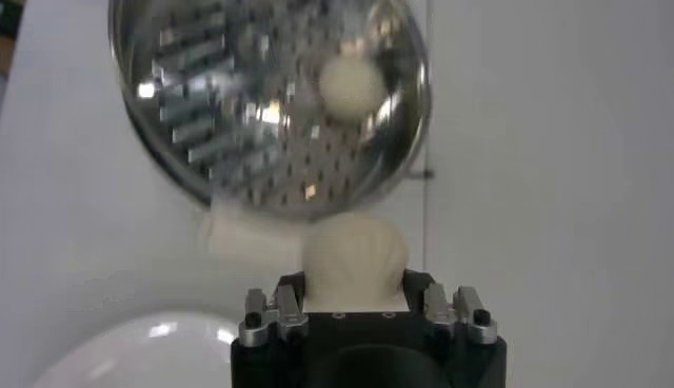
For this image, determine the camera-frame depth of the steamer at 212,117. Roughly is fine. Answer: Approximately 0.34 m.
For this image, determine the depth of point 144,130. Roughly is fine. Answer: Approximately 0.30 m.
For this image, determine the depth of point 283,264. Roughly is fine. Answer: Approximately 0.31 m.
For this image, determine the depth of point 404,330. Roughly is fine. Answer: Approximately 0.15 m.
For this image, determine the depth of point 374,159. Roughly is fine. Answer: Approximately 0.40 m.
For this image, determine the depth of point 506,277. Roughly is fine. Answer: Approximately 0.64 m.
